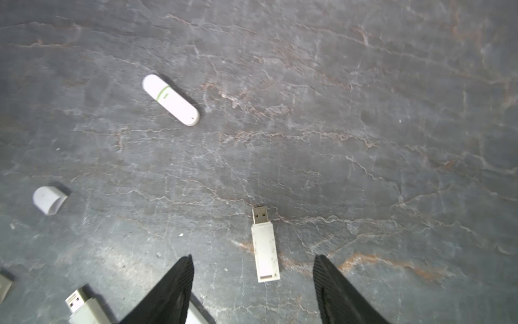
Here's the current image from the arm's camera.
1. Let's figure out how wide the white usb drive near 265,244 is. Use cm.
1.8
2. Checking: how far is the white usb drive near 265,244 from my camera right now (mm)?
146
